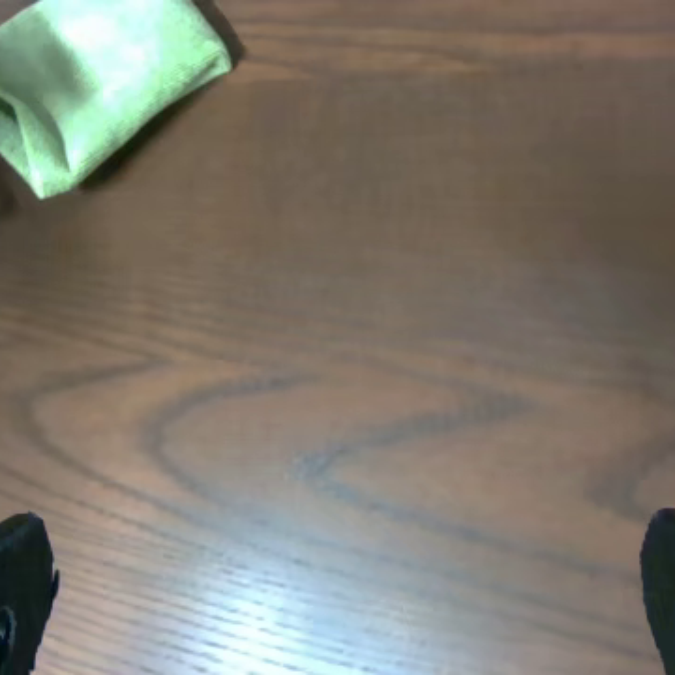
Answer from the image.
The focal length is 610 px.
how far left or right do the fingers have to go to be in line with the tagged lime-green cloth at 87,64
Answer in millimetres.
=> 154 mm to the left or so.
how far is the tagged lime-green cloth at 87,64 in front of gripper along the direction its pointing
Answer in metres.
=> Close to 0.329 m.
